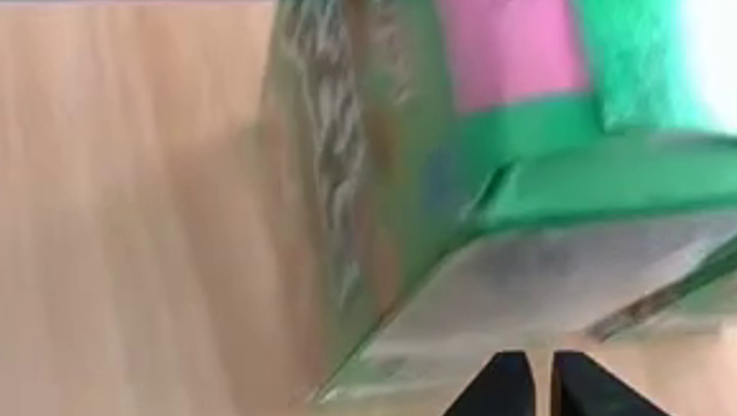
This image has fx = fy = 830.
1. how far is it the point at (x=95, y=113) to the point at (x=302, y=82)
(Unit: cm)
7.6
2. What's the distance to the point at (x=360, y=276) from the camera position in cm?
11.3
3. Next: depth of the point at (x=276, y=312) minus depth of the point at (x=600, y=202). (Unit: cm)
11.1
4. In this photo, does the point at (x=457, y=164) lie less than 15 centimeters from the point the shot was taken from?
yes
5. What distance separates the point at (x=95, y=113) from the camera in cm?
19.4
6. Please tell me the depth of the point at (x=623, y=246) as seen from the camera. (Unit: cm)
8.7
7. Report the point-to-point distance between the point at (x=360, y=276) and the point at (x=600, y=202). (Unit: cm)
4.5
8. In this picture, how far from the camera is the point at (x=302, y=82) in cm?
13.6
